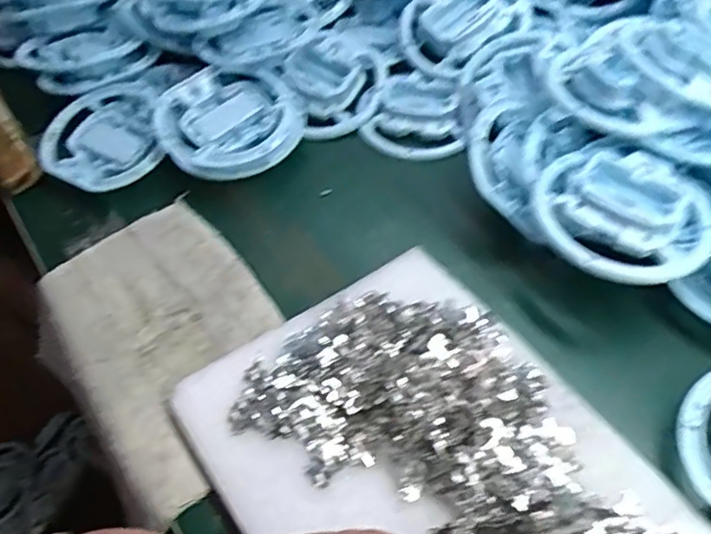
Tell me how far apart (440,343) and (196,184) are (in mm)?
236

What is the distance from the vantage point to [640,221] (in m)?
0.339

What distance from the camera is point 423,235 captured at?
434 mm

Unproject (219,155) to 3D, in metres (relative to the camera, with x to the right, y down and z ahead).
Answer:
(-0.102, -0.084, 0.457)

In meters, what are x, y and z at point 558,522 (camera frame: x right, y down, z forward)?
(0.099, 0.124, 0.295)

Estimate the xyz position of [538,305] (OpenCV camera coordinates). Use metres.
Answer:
(0.122, 0.026, 0.407)

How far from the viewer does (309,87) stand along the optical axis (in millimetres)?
497

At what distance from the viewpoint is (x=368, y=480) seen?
32.2 cm

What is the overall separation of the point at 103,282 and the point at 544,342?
30.1cm

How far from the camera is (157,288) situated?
41.7cm

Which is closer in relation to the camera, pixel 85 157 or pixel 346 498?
pixel 346 498

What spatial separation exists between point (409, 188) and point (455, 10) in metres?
0.162

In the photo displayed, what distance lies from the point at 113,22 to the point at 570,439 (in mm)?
573

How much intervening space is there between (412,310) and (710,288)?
0.602 feet

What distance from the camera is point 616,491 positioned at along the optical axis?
0.308 meters

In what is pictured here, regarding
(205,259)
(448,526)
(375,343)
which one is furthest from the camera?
(205,259)

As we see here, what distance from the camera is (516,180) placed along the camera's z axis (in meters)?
0.405

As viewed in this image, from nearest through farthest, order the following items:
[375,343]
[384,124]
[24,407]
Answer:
1. [375,343]
2. [384,124]
3. [24,407]

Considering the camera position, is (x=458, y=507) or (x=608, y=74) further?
(x=608, y=74)

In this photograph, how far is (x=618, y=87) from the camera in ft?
1.251

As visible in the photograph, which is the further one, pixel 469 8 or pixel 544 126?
pixel 469 8

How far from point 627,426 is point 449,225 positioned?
0.176m

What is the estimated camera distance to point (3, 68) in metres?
0.624
